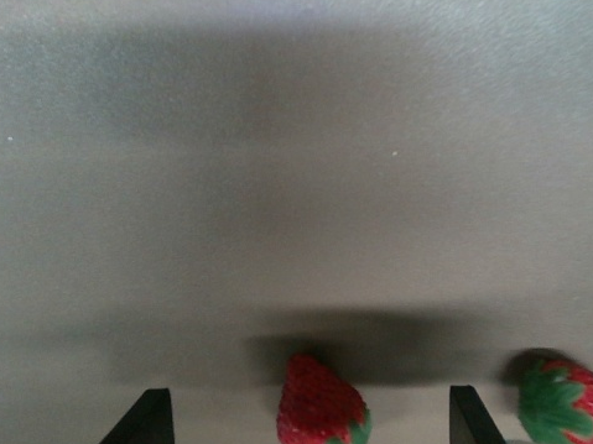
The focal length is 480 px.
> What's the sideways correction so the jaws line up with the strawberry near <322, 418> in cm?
right 0.4 centimetres
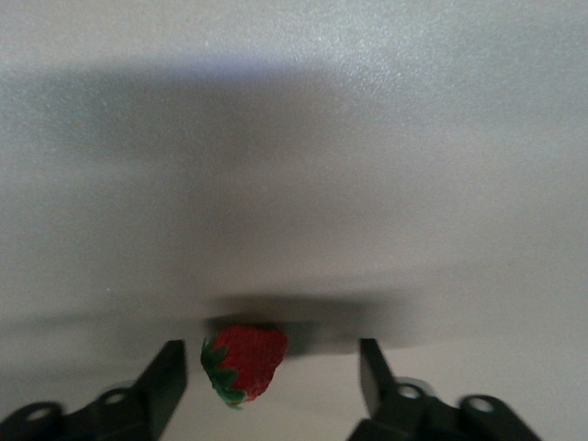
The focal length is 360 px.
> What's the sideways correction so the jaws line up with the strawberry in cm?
left 1.2 centimetres
